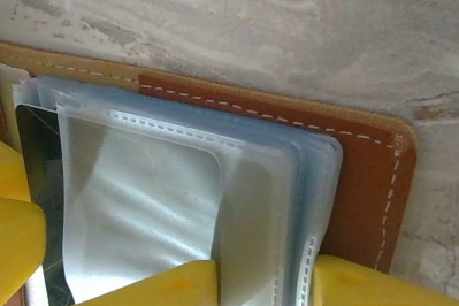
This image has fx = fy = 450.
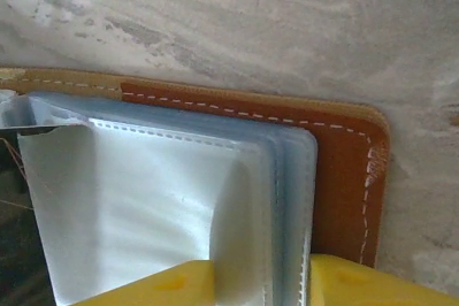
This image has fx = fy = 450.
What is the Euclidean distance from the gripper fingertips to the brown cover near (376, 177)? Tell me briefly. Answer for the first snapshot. My estimate: 3.2 cm.
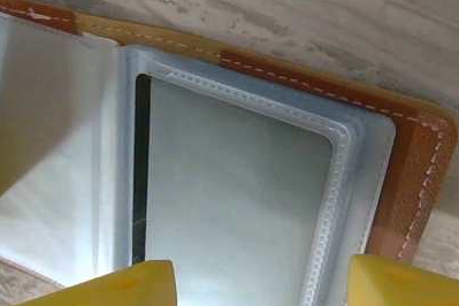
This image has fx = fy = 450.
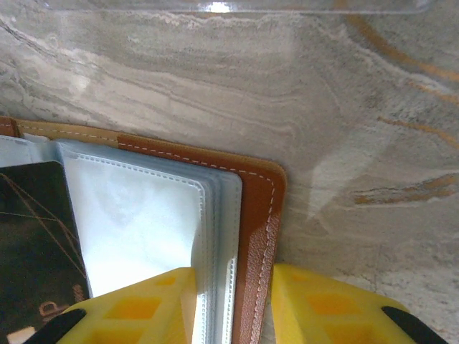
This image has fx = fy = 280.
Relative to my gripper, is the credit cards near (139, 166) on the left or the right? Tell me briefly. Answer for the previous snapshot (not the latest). Confirmed: left.
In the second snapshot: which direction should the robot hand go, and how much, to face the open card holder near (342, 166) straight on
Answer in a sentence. Slide 1.5 cm right and 2.6 cm up.
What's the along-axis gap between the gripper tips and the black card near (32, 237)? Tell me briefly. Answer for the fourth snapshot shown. Around 1.1 cm to go.
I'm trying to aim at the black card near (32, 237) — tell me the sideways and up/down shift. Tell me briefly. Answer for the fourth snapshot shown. About 7.2 cm left and 0.9 cm up.
